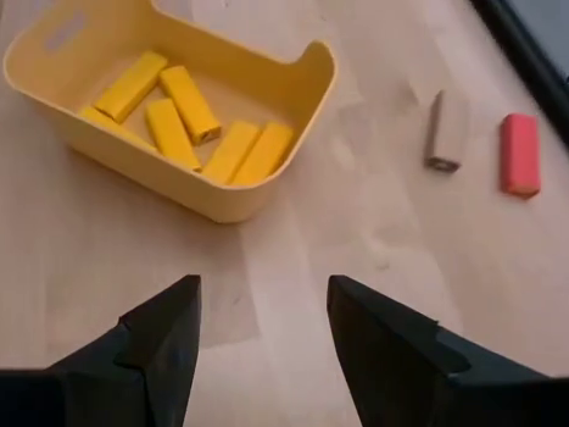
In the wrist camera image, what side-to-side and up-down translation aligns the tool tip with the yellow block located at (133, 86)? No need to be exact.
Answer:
9 centimeters to the left and 5 centimeters up
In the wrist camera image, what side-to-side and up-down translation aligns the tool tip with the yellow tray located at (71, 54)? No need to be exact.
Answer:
13 centimeters to the left and 7 centimeters up
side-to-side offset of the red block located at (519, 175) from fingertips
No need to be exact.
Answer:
22 centimeters to the right
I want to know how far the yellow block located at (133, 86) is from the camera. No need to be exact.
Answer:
approximately 32 centimeters
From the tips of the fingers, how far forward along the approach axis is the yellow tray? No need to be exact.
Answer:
approximately 23 centimeters
